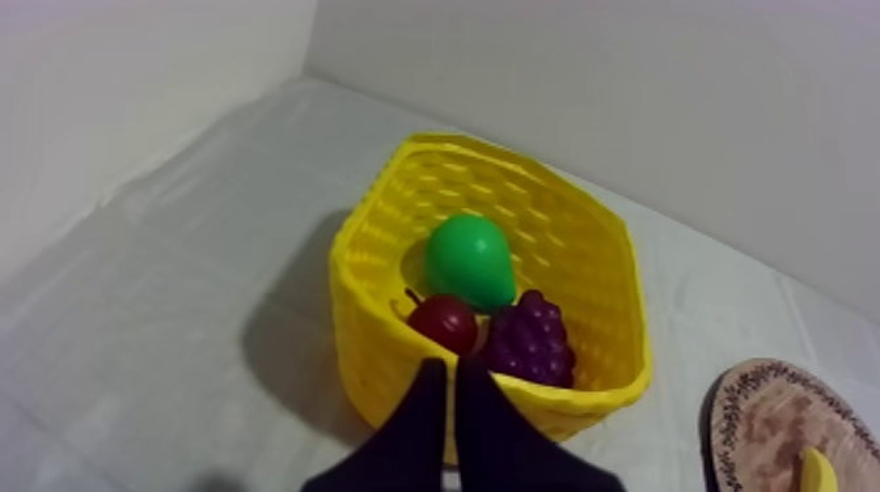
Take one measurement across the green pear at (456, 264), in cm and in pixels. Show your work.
Physical size: about 6.7 cm
Endpoints: (423, 268), (510, 258)
Size in pixels = sqrt((510 - 423)^2 + (268 - 258)^2) = 88 px
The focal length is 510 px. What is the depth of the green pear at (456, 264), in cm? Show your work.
Distance from the camera = focal length * physical size / size in pixels = 510 * 6.7 / 88 = 38.8 cm
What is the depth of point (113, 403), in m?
0.260
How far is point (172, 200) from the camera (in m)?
0.421
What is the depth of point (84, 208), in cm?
37.6
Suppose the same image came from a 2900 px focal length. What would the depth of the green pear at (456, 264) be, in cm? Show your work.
Distance from the camera = focal length * physical size / size in pixels = 2900 * 6.7 / 88 = 220.8 cm
